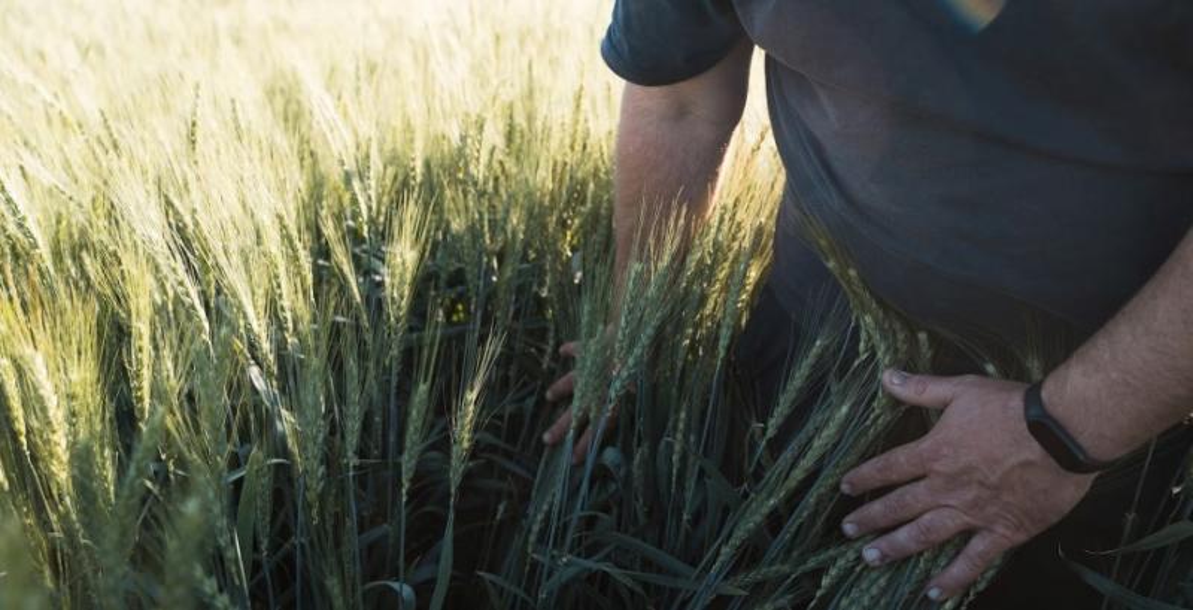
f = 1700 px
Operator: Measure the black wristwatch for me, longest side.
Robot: 0.066 m
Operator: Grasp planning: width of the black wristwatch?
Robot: 0.018 m
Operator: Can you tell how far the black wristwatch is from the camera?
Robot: 1.063 m
